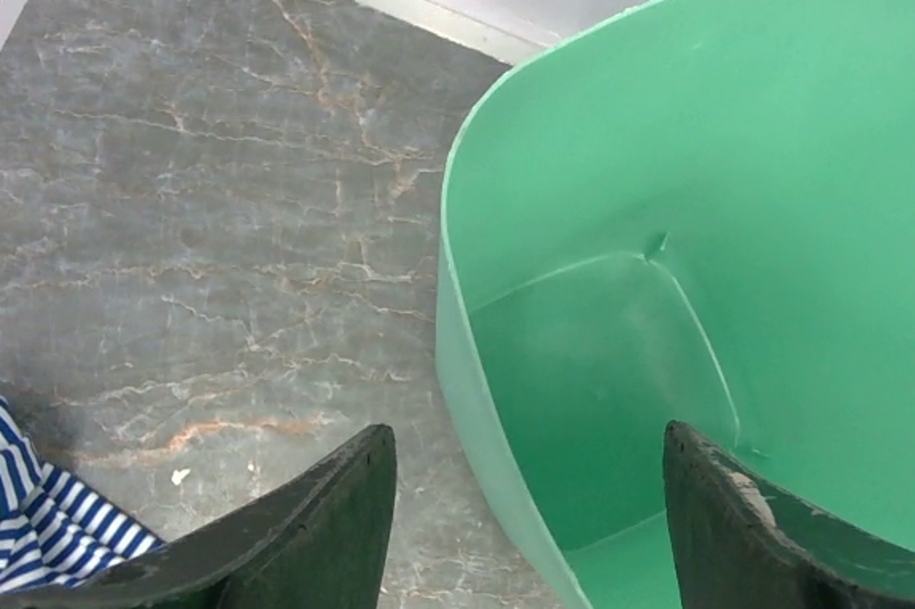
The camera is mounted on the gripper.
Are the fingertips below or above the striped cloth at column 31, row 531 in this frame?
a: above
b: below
a
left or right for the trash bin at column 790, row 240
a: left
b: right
b
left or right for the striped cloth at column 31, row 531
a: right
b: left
b
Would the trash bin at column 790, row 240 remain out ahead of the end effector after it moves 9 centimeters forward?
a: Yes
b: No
a
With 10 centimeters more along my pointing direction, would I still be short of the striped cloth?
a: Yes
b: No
b
